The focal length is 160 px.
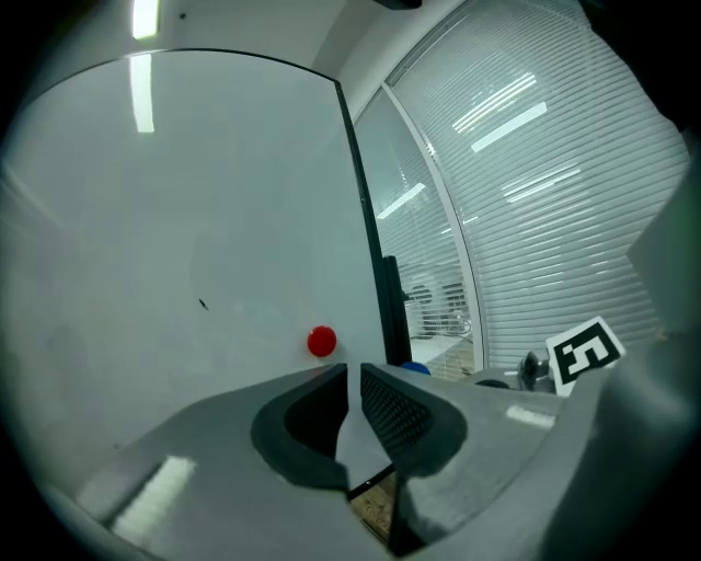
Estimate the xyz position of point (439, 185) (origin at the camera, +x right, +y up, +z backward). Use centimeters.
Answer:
(34.2, 37.9, -55.7)

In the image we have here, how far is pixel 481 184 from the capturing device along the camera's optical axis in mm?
449

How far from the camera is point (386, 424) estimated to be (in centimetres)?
7.3

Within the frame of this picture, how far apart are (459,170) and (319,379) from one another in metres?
0.768

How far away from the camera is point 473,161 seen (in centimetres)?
45.3

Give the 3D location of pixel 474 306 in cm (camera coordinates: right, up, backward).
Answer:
(41.5, -8.5, -48.7)

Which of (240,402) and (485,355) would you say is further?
(485,355)

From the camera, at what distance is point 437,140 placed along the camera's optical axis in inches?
21.20

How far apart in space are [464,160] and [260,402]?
0.812 meters

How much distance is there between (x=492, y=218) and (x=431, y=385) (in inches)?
24.59

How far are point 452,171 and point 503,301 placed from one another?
0.516 metres

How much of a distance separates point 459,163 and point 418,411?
0.775m

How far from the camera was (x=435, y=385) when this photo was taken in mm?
66

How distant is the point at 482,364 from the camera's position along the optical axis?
0.452 meters

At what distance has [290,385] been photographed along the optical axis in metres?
0.070

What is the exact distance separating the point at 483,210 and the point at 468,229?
0.280 ft

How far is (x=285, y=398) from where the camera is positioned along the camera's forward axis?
59mm

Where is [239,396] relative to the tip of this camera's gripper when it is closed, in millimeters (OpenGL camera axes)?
(-57, 3, 55)

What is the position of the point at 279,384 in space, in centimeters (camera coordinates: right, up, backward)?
(-3.6, -5.1, -7.0)

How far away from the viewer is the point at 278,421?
0.044 metres

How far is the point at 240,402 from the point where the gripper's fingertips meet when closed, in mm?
80

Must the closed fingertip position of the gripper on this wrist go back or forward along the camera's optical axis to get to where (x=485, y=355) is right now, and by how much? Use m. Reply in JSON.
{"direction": "forward", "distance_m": 0.346}

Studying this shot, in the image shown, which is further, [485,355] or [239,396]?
[485,355]
